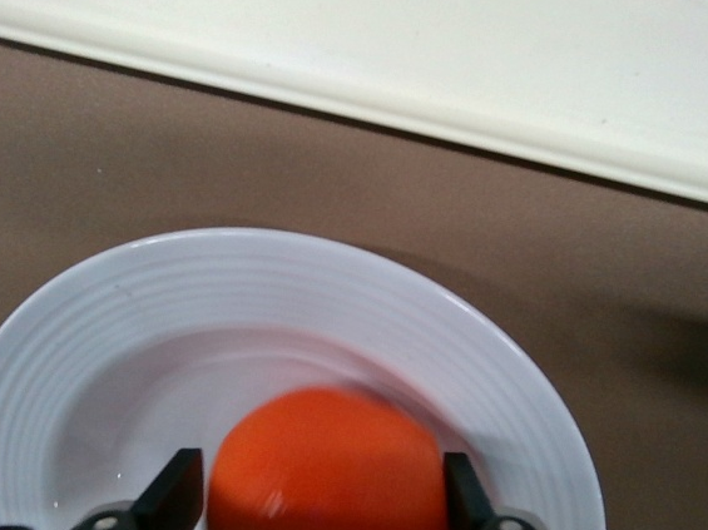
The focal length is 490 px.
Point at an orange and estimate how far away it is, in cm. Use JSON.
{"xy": [326, 496], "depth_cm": 12.3}
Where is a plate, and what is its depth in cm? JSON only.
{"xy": [137, 358], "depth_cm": 15.7}
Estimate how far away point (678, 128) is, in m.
0.136
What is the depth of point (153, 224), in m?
0.166
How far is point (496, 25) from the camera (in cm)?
13.4
